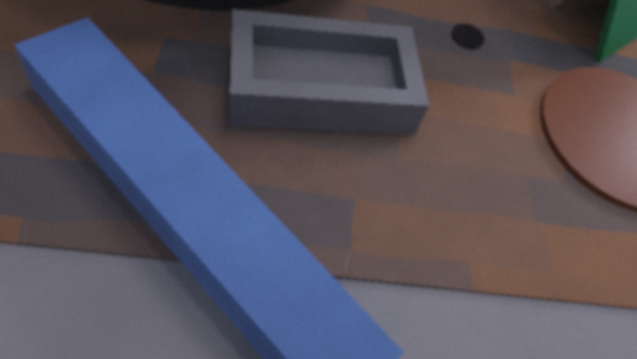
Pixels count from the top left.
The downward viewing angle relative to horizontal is 56°.
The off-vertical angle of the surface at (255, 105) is 0°.
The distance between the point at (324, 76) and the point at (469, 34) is 4 inches.
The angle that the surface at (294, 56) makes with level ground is 2°.
